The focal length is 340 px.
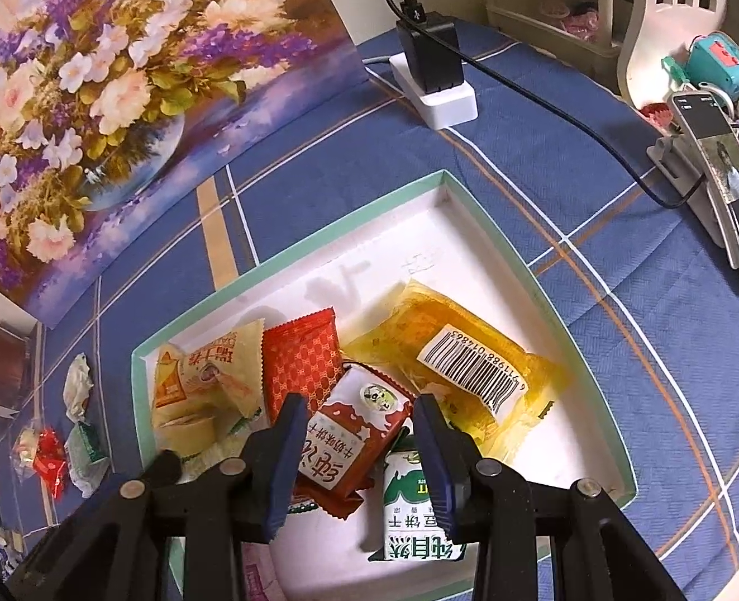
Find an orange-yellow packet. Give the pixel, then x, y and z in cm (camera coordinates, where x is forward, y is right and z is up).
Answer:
(205,382), at (19.9, -10.6, -5.3)

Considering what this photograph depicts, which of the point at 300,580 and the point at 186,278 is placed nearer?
the point at 300,580

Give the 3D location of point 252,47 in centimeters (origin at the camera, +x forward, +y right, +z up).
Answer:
(27.0, -11.7, 26.5)

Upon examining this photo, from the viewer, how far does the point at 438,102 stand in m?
0.258

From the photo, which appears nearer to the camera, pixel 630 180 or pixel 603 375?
pixel 603 375

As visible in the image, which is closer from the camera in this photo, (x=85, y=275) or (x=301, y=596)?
(x=301, y=596)

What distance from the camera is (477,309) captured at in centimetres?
20.8

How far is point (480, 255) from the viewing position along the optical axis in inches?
8.58

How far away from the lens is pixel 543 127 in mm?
250

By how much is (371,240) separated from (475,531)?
0.211 m

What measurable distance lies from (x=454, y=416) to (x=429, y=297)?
0.063m

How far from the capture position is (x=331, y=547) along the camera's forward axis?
0.564 ft

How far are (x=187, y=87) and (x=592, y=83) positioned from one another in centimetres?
43.2

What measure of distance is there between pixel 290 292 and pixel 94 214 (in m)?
0.302

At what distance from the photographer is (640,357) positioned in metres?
0.163

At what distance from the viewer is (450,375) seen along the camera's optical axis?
5.76 inches

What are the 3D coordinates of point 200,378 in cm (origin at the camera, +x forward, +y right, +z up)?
(19.9, -10.9, -5.0)

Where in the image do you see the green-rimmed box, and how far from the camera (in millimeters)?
[490, 231], 202 millimeters

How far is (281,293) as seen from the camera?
25.4 cm
